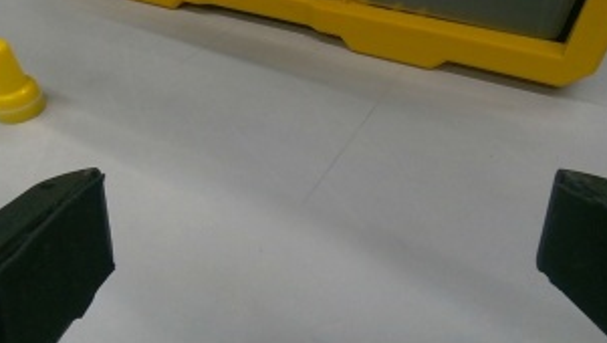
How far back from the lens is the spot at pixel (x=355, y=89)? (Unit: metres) The camera is separated from the spot at pixel (x=355, y=89) by 0.242 m.
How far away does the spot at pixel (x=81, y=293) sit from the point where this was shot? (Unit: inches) The spot at pixel (x=81, y=293) sits 2.9 in from the camera.
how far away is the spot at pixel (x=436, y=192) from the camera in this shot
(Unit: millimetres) The depth of the spot at pixel (x=436, y=192) is 185 mm.
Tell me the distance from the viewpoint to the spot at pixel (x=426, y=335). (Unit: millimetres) The spot at pixel (x=426, y=335) has a depth from the camera of 140 mm.
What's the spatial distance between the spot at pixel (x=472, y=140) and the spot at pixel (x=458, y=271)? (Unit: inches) A straight line from the spot at pixel (x=472, y=140) to the spot at pixel (x=458, y=271) would be 3.0 in long.
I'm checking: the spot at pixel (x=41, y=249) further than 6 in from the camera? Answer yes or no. no
